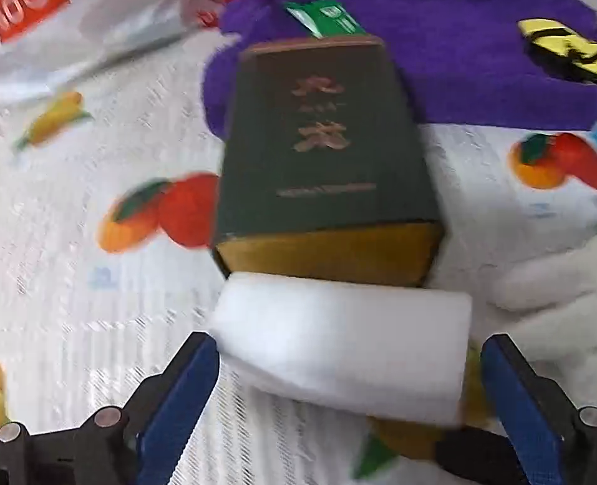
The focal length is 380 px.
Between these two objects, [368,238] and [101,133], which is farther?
[101,133]

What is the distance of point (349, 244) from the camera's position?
0.408 feet

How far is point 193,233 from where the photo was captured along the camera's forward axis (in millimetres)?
197

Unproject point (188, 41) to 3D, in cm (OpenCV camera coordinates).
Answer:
(-10.9, -18.5, 31.5)

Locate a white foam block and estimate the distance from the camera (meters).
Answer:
(349,339), 0.106 meters

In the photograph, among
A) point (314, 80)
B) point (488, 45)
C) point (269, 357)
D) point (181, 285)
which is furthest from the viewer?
point (488, 45)

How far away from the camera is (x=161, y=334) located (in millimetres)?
169

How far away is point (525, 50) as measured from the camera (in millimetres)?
261

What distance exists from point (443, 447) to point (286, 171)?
119 millimetres

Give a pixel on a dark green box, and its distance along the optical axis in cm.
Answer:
(325,158), 13.1 cm

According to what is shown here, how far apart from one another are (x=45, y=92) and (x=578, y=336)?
449 millimetres

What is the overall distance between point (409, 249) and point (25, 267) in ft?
0.737

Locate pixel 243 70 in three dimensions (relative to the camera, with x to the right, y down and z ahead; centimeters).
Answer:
(-2.8, -8.1, 16.8)

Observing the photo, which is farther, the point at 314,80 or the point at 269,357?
the point at 314,80

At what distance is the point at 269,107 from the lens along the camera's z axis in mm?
149

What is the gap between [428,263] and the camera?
140mm

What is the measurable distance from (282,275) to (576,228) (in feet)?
0.543

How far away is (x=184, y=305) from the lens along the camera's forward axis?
0.176m

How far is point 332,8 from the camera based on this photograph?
0.306 m
